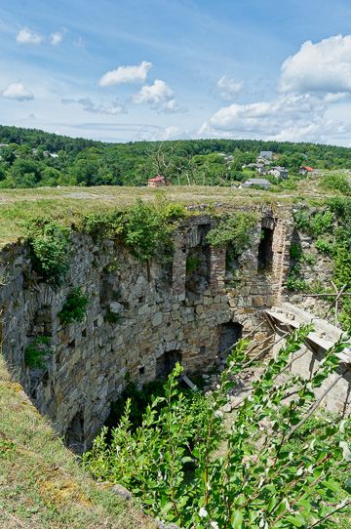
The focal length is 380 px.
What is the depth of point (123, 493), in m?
2.707
